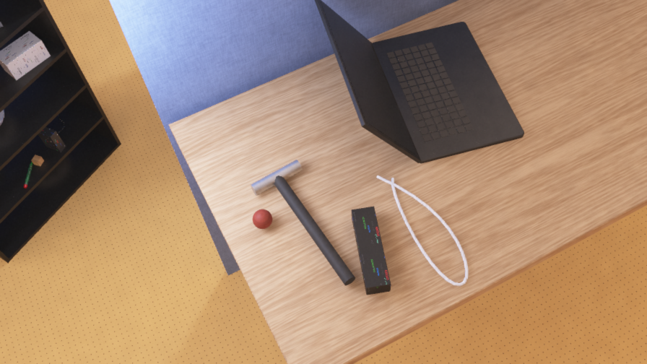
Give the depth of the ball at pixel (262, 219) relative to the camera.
Roughly 1.30 metres.
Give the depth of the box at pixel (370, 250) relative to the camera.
Roughly 1.25 metres.
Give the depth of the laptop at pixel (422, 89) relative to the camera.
Roughly 1.48 metres.
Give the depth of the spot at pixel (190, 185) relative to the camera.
Roughly 1.73 metres.
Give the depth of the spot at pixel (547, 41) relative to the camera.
Roughly 1.55 metres.
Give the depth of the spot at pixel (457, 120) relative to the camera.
Roughly 1.43 metres.
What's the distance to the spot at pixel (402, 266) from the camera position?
Roughly 1.27 metres.
